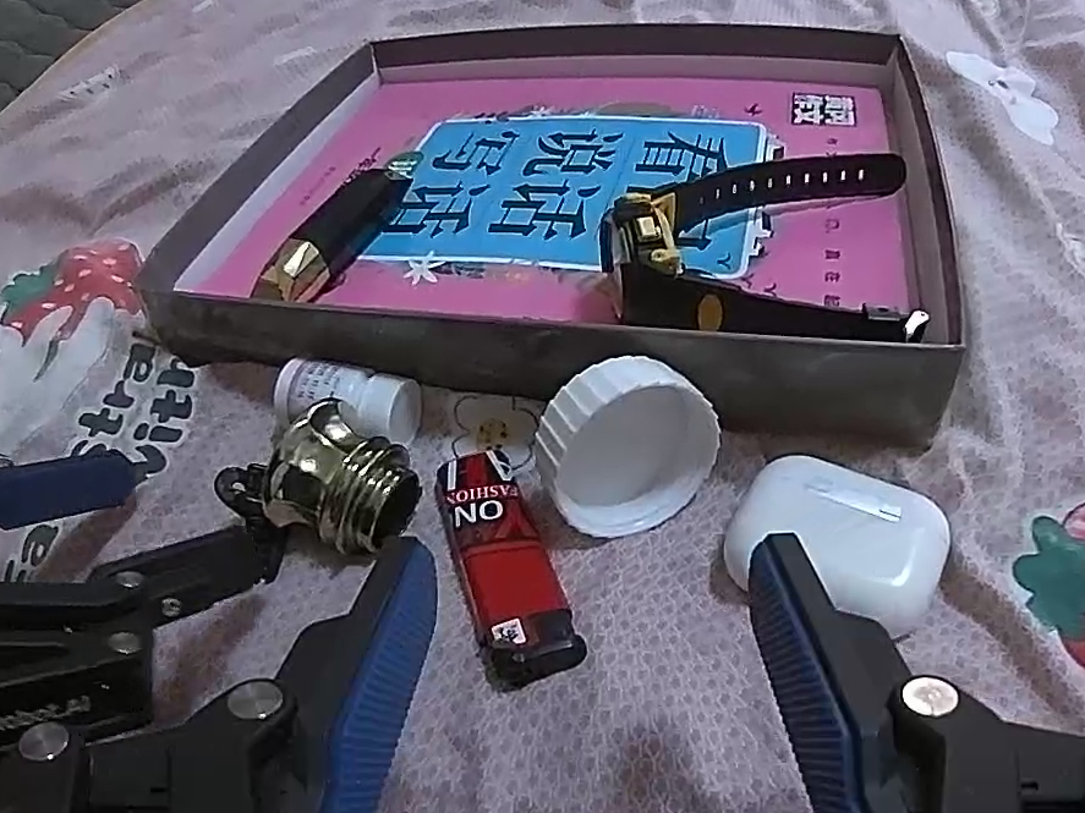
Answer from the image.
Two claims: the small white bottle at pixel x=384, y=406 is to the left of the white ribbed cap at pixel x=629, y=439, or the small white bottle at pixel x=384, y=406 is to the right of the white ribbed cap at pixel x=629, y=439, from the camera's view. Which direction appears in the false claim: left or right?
right
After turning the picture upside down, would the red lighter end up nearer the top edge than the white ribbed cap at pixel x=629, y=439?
yes
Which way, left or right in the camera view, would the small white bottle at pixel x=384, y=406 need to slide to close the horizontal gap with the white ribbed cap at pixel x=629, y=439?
right
